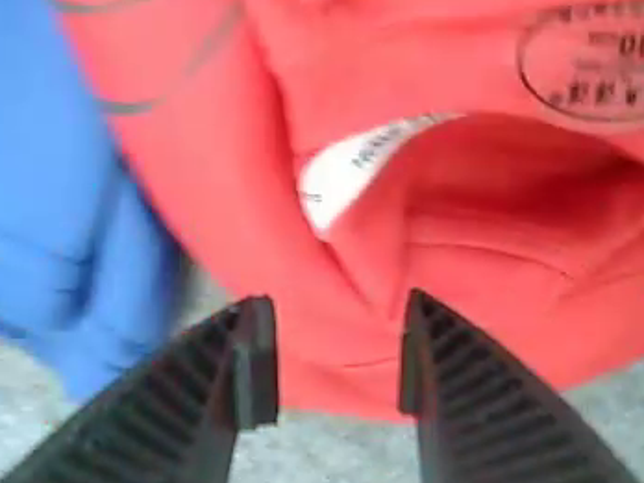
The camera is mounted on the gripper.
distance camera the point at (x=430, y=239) About 17.2 cm
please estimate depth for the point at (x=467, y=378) About 11.2 cm
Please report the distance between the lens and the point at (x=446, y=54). About 14.3 cm
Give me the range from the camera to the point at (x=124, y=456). About 9.6 cm
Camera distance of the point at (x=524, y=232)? About 17.5 cm
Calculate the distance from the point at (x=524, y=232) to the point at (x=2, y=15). About 11.1 cm
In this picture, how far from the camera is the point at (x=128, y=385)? About 10.8 cm
